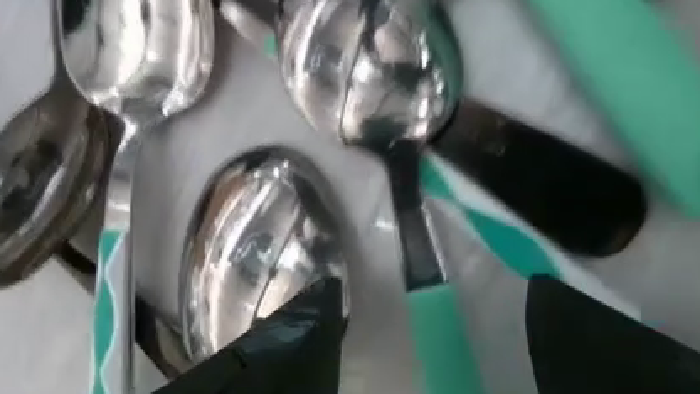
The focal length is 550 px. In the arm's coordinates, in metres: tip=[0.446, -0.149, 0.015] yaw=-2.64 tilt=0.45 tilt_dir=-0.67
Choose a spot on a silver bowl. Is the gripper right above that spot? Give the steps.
Silver bowl: pixel (263, 246)
Where the gripper would land: (427, 304)
Gap right in the picture: about -0.036 m
Gap up in the picture: about 0.012 m
Picture right, in the arm's axes = (cos(yaw), sin(yaw)) = (cos(-2.64), sin(-2.64)) = (-0.877, -0.481)
Picture up, in the arm's axes = (-sin(yaw), cos(yaw)) = (0.481, -0.877)
Move = gap right * picture right + gap up * picture up = -0.036 * (-0.877, -0.481) + 0.012 * (0.481, -0.877) = (0.037, 0.007) m
Target = tip + move = (0.446, -0.149) + (0.037, 0.007) = (0.483, -0.142) m
Length of the move = sqrt(0.037^2 + 0.007^2) = 0.038 m
Lined up (within 0.02 m)? 0.038 >= 0.02, so no
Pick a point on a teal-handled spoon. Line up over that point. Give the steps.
Teal-handled spoon: pixel (448, 366)
Where the gripper would land: (427, 304)
Gap right in the picture: about 0.004 m
Gap up in the picture: about -0.013 m
Picture right, in the arm's axes = (cos(yaw), sin(yaw)) = (cos(-2.64), sin(-2.64)) = (-0.877, -0.481)
Picture up, in the arm's axes = (-sin(yaw), cos(yaw)) = (0.481, -0.877)
Move = gap right * picture right + gap up * picture up = 0.004 * (-0.877, -0.481) + (-0.013) * (0.481, -0.877) = (-0.010, 0.009) m
Target = tip + move = (0.446, -0.149) + (-0.010, 0.009) = (0.436, -0.140) m
Length of the move = sqrt((-0.010)^2 + 0.009^2) = 0.013 m
Lined up before moving (within 0.02 m)? 0.013 < 0.02, so yes
